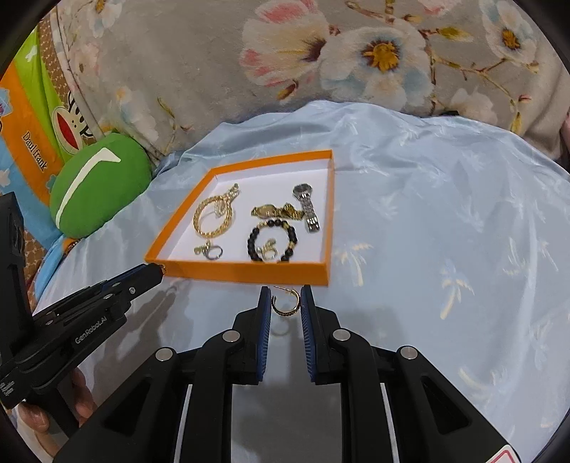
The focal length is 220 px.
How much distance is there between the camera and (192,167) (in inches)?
16.36

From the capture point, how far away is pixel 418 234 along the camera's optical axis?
7.58 inches

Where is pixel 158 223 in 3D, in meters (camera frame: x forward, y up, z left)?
(0.325, 0.026, 0.215)

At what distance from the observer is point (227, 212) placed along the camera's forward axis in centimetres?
26.6

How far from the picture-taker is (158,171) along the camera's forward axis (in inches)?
21.11

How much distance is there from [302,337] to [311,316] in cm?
7.7

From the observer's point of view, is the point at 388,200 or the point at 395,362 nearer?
the point at 395,362

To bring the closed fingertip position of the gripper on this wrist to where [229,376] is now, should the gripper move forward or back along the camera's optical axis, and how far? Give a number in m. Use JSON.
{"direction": "back", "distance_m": 0.069}

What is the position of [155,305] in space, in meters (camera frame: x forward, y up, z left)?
(0.205, -0.073, 0.145)

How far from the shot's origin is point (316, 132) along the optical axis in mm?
344

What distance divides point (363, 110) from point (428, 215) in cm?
22.6

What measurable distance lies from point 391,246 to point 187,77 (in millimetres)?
492

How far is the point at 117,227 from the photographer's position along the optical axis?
0.366 meters

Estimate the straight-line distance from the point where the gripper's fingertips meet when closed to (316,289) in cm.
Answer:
5.9

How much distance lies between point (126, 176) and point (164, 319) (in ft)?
1.507

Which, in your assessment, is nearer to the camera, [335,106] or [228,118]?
[335,106]

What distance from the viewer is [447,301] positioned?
0.453 feet

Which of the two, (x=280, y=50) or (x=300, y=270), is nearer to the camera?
(x=300, y=270)

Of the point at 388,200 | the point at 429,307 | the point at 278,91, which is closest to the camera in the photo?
the point at 429,307

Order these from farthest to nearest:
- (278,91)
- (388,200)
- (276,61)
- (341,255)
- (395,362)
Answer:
(278,91) → (276,61) → (388,200) → (341,255) → (395,362)

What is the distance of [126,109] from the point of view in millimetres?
386

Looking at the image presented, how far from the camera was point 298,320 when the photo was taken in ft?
0.542

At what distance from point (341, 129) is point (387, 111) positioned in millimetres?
93

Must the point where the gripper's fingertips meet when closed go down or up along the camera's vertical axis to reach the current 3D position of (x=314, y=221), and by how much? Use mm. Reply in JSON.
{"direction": "up", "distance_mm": 55}

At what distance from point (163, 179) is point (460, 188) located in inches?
22.02

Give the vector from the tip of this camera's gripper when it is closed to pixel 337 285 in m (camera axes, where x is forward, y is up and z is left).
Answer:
(0.051, -0.002, -0.042)

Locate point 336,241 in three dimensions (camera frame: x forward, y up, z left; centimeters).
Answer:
(21.6, -0.2, -5.0)
